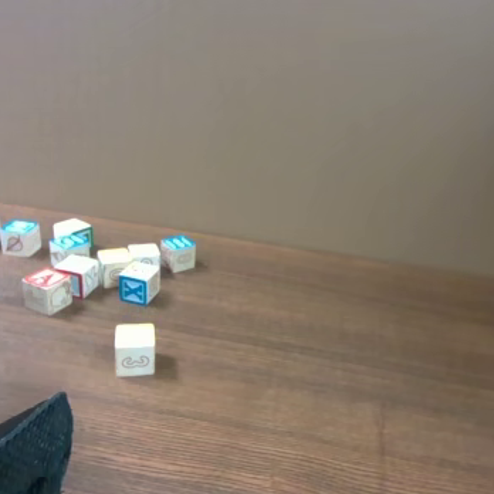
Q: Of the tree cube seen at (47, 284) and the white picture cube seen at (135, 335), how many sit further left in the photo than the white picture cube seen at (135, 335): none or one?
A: one
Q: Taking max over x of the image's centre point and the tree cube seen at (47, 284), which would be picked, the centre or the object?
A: the centre
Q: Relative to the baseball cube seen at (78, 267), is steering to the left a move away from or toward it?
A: toward
